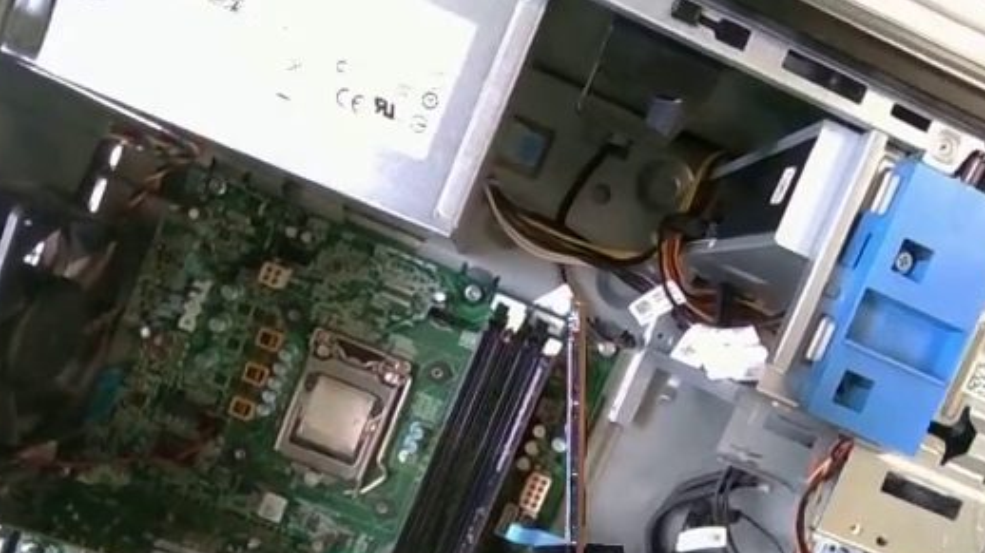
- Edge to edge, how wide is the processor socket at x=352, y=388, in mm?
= 49
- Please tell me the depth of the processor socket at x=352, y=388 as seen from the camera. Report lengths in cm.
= 36.9
